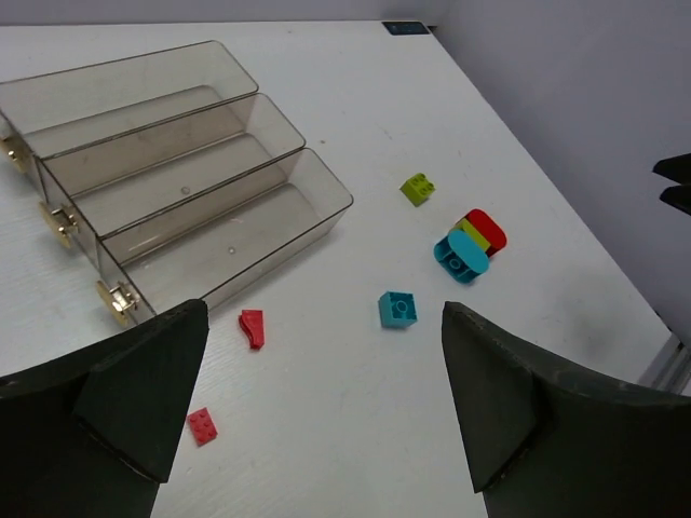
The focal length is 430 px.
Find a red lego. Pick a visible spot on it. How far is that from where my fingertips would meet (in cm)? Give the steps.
Where the fingertips would meet: pixel (322, 310), depth ≈ 14.9 cm
Red lego: pixel (200, 421), depth ≈ 33.1 cm
Ahead = object depth − fingertip depth = 33.1 − 14.9 = 18.2 cm
Right of the fingertips ≈ -10.2 cm
Down from the fingertips ≈ 10.8 cm
Total distance = √(ahead² + right² + down²) = √(18.2² + (-10.2)² + 10.8²) = 23.5 cm
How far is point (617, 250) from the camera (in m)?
0.731
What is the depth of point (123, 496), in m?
0.094
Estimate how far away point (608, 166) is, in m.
0.701
